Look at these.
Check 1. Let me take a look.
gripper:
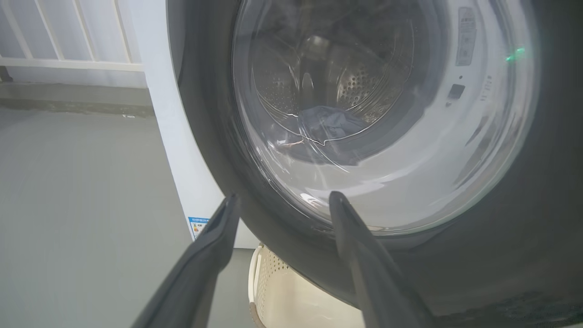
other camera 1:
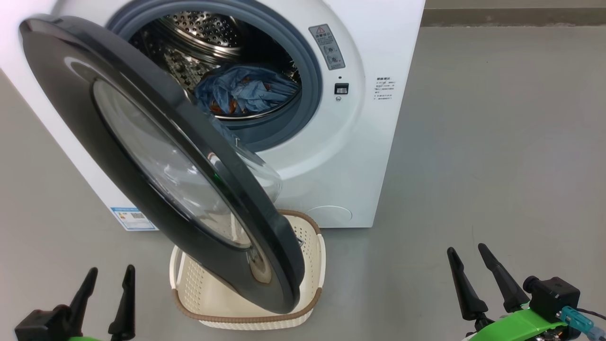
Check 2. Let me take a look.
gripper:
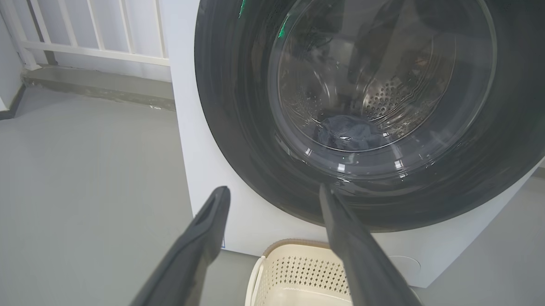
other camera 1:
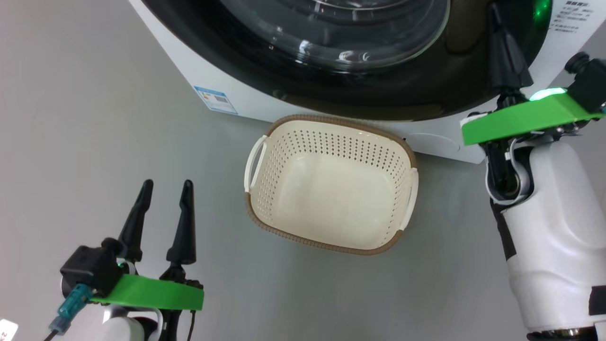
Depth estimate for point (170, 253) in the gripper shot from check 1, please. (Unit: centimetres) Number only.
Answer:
56.1
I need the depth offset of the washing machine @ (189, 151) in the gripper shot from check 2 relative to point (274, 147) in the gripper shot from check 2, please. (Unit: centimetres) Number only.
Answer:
6.0
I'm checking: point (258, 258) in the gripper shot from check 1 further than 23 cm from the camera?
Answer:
yes
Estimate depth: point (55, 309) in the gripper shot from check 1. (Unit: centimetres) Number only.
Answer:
43.5
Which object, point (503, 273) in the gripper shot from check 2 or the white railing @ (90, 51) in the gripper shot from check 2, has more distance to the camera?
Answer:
white railing @ (90, 51) in the gripper shot from check 2
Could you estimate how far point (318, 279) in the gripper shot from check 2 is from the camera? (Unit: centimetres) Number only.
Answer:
50.5
